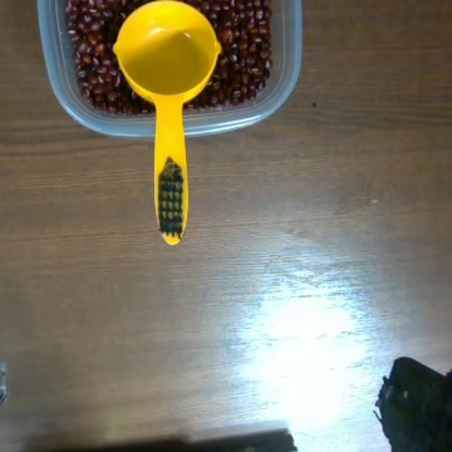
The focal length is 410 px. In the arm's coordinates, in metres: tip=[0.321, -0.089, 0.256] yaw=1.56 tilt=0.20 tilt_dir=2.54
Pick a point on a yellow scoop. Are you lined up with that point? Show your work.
Yellow scoop: at (166, 45)
Where the gripper would land: (165, 211)
Gap right in the image ≈ 0.004 m
Gap up in the image ≈ 0.104 m
Image right, in the arm's axes = (cos(yaw), sin(yaw)) = (cos(1.56), sin(1.56)) = (0.011, 1.000)
Image up, in the arm's axes = (-sin(yaw), cos(yaw)) = (-1.000, 0.011)
Move = gap right × image right + gap up × image up = 0.004 × (0.011, 1.000) + 0.104 × (-1.000, 0.011) = (-0.104, 0.005) m
Target = tip + move = (0.321, -0.089) + (-0.104, 0.005) = (0.217, -0.084) m
Length of the move = √((-0.104)² + 0.005²) = 0.104 m
Lined up (within 0.02 m)? 0.104 ≥ 0.02, so no
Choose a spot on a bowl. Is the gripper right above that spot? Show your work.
Bowl: at (207, 121)
Where the gripper would land: (165, 211)
Gap right in the image ≈ 0.029 m
Gap up in the image ≈ 0.055 m
Image right, in the arm's axes = (cos(yaw), sin(yaw)) = (cos(1.56), sin(1.56)) = (0.011, 1.000)
Image up, in the arm's axes = (-sin(yaw), cos(yaw)) = (-1.000, 0.011)
Move = gap right × image right + gap up × image up = 0.029 × (0.011, 1.000) + 0.055 × (-1.000, 0.011) = (-0.055, 0.030) m
Target = tip + move = (0.321, -0.089) + (-0.055, 0.030) = (0.266, -0.059) m
Length of the move = √((-0.055)² + 0.030²) = 0.063 m
Lined up (within 0.02 m)? 0.063 ≥ 0.02, so no
